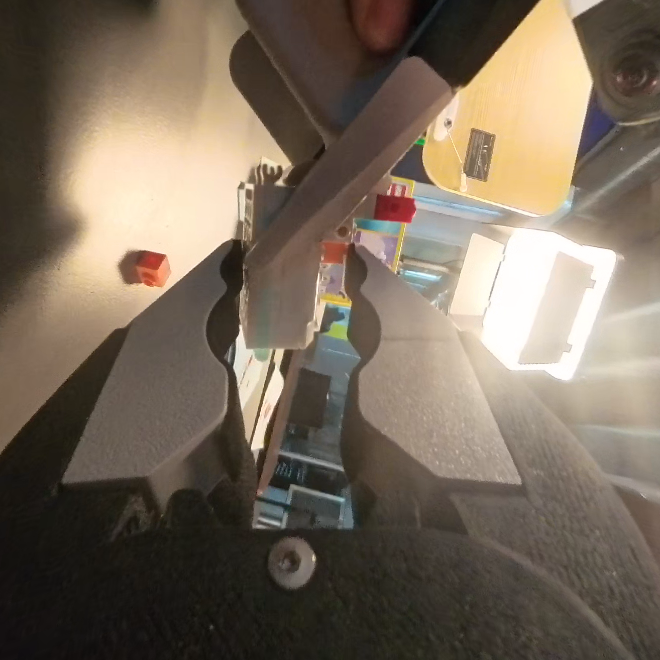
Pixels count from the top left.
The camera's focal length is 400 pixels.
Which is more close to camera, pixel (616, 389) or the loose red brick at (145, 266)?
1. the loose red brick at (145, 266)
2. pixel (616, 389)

1

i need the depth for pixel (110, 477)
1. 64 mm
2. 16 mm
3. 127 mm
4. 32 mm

1

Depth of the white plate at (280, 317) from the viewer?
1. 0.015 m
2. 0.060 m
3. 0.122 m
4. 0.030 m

3

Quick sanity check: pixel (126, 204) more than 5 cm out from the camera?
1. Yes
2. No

1

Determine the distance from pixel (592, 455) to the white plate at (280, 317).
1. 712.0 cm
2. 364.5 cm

2

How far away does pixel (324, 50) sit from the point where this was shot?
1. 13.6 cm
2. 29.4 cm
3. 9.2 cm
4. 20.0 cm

3

